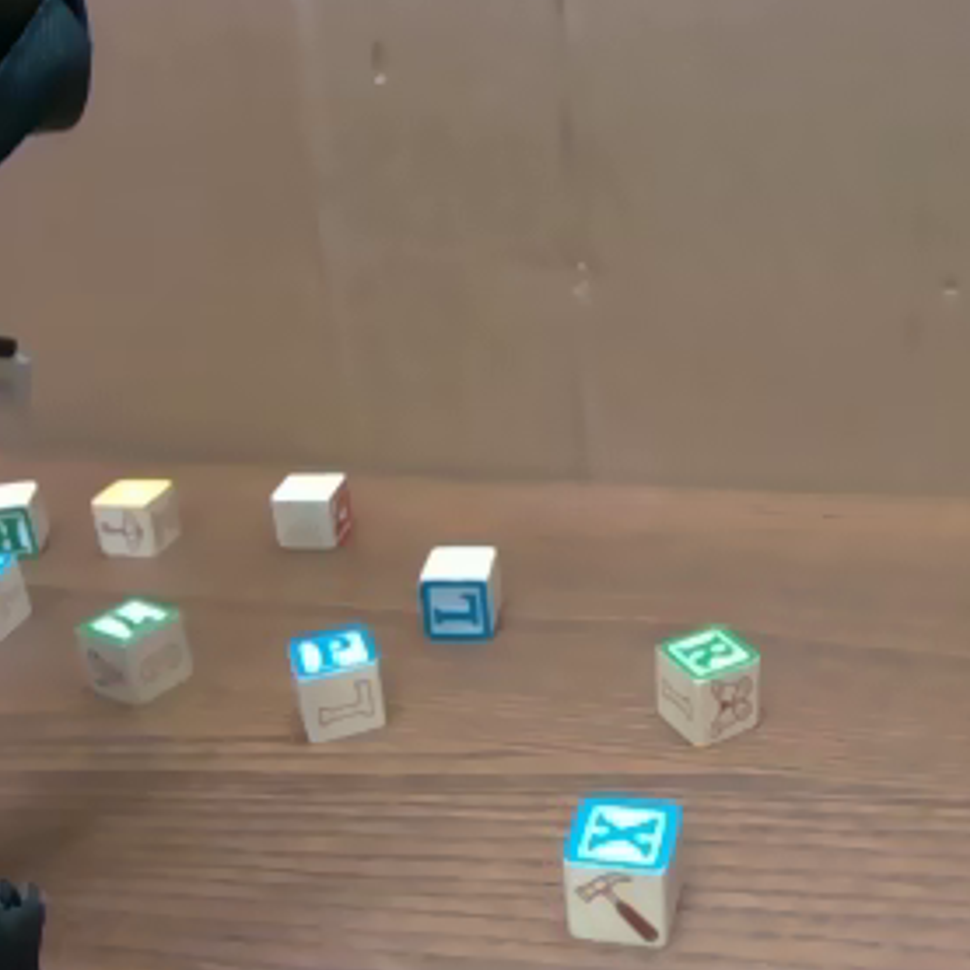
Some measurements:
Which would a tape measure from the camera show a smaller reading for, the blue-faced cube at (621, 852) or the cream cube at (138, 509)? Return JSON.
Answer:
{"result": "the blue-faced cube"}
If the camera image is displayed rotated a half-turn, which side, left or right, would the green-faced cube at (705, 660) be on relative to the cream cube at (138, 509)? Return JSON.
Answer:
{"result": "left"}
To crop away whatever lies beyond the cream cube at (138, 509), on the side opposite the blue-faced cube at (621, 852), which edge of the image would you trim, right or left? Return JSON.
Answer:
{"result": "left"}
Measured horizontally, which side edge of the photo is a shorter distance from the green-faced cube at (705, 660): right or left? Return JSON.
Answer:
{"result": "right"}
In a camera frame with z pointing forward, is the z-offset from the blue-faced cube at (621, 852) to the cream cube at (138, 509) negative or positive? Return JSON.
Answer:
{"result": "positive"}
